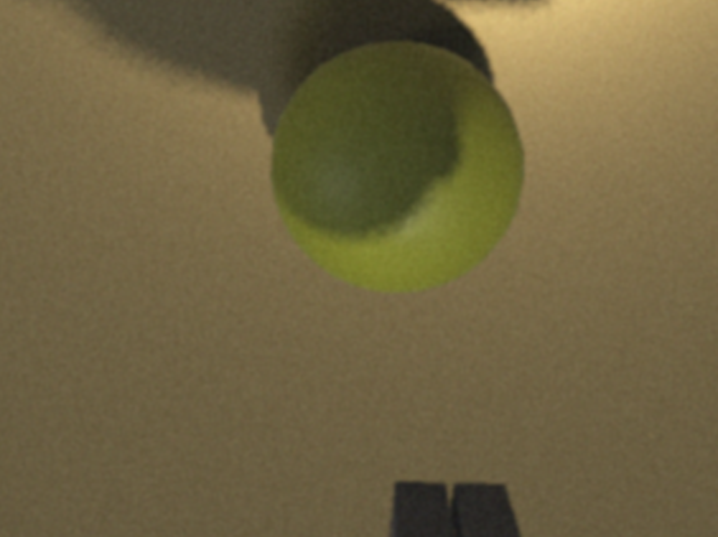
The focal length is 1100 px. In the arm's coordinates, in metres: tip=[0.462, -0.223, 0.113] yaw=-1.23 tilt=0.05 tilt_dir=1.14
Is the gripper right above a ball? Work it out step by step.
Ball: at (398, 166)
Where the gripper would land: (408, 191)
Error right in the picture ≈ -0.002 m
Error up in the picture ≈ 0.004 m
Picture right, in the arm's axes = (cos(yaw), sin(yaw)) = (cos(-1.23), sin(-1.23)) = (0.334, -0.942)
Picture up, in the arm's axes = (-sin(yaw), cos(yaw)) = (0.942, 0.334)
Move = error right * picture right + error up * picture up = -0.002 * (0.334, -0.942) + 0.004 * (0.942, 0.334) = (0.003, 0.003) m
New position = tip + move = (0.462, -0.223) + (0.003, 0.003) = (0.465, -0.220) m
Distance to move = sqrt(0.003^2 + 0.003^2) = 0.004 m
Lined up (within 0.02 m)? 0.004 < 0.02, so yes
